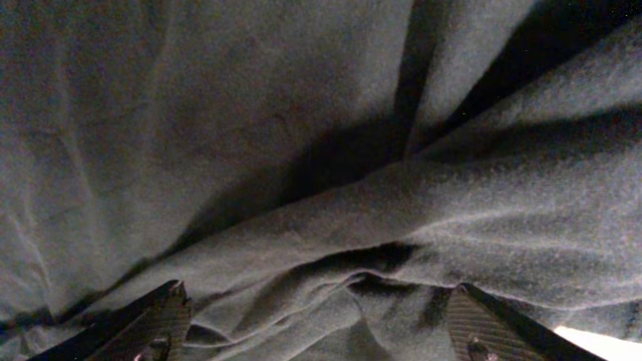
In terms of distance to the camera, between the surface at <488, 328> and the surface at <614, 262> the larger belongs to the surface at <614, 262>.
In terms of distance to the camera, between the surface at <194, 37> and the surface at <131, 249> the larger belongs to the surface at <131, 249>.
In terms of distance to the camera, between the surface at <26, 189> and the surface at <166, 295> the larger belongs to the surface at <26, 189>.
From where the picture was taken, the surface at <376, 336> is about 14.0cm away.
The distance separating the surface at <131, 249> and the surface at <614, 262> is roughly 20.5cm.
